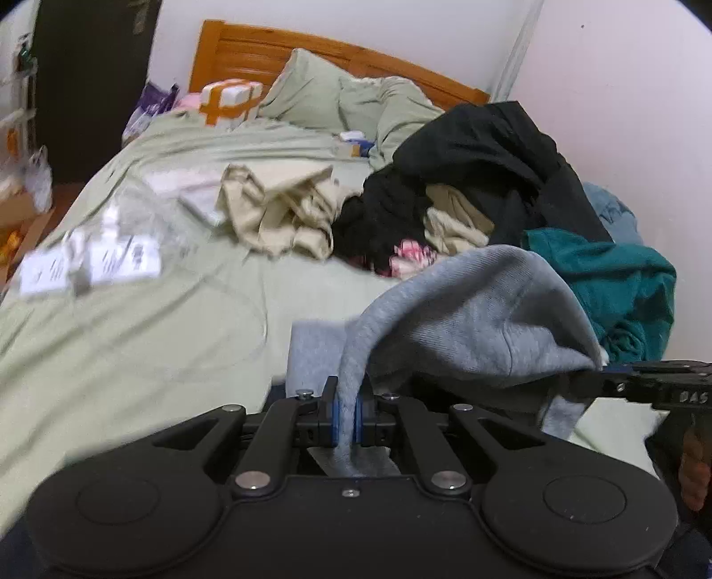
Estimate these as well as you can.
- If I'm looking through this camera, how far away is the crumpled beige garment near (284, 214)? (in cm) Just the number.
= 52.8
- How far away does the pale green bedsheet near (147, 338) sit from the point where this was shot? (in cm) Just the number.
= 31.6
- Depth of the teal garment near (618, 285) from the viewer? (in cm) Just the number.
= 51.1
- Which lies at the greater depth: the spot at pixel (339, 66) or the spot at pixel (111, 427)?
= spot at pixel (339, 66)
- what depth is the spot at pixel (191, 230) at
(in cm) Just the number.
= 48.3
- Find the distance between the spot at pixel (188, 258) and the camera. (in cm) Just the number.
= 43.3
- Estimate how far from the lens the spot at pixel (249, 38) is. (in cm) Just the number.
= 102.0
